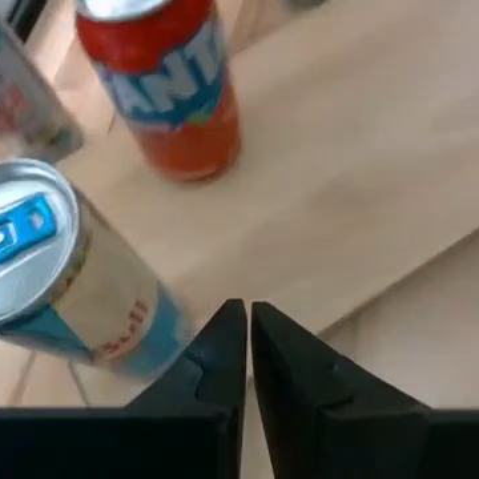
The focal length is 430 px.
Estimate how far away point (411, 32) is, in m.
0.291
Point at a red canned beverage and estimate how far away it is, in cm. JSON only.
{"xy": [153, 41], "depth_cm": 17.5}
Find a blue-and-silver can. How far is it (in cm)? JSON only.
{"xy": [32, 274], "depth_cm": 11.4}
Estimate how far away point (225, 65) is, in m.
0.213
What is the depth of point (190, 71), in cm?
19.2
